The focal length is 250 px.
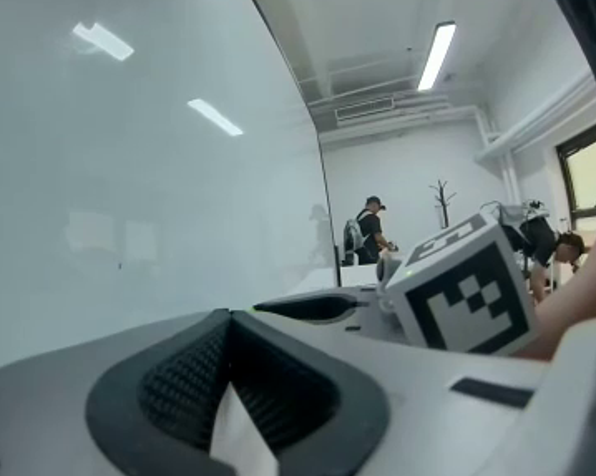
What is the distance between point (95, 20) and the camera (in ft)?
0.244

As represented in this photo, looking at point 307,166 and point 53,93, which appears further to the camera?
point 307,166

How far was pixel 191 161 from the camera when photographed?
0.171 metres

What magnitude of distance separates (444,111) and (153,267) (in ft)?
15.618

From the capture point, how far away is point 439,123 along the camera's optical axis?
13.272ft

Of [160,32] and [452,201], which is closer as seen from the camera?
[160,32]

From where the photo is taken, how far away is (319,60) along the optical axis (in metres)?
3.007

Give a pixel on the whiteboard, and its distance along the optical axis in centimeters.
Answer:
(62,178), 7.3 centimeters

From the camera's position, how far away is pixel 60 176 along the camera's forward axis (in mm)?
72

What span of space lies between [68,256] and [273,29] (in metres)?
3.289

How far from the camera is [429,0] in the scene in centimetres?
205.2

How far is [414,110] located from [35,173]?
468.5 centimetres

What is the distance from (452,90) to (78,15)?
4.967 m

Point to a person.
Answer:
(367, 233)

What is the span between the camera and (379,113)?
385.9 cm

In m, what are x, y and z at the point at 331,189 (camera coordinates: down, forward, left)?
(-0.833, 4.454, -0.601)

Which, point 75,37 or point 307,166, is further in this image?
point 307,166

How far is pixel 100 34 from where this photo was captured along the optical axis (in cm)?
8.0

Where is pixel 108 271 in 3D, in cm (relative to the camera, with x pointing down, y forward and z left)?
(2.0, 9.9, 8.8)
